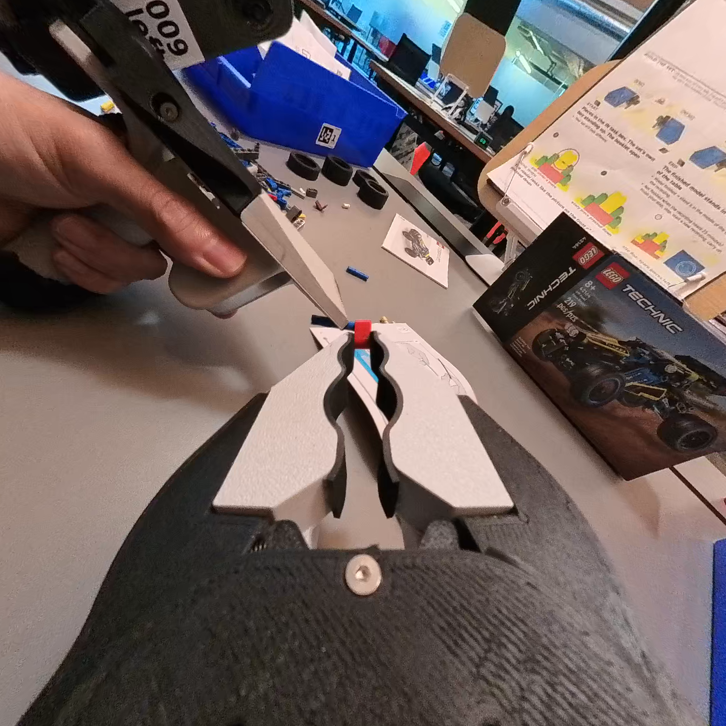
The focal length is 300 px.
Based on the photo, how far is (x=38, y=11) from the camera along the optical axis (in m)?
0.115

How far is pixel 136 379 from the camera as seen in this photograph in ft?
0.498

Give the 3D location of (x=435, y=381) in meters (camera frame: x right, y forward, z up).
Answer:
(0.024, 0.100, -0.006)

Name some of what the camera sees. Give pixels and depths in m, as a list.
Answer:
- red bush (362,333): 0.142 m

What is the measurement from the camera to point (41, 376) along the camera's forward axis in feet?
0.437

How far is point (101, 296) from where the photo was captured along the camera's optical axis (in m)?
0.169

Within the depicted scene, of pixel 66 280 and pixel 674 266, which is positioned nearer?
pixel 66 280

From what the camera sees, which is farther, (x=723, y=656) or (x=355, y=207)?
(x=355, y=207)

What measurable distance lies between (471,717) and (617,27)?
761.3cm

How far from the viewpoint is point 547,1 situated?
4873 mm

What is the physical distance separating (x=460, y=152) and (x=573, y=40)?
5709mm

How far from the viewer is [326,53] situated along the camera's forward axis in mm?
531

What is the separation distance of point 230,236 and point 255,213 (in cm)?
1.8

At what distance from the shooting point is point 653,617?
0.224 meters

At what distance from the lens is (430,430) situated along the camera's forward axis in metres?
0.082

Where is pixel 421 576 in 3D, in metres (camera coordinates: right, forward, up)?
(0.010, 0.050, -0.035)

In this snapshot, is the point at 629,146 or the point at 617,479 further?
the point at 629,146

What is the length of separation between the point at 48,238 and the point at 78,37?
0.241 ft
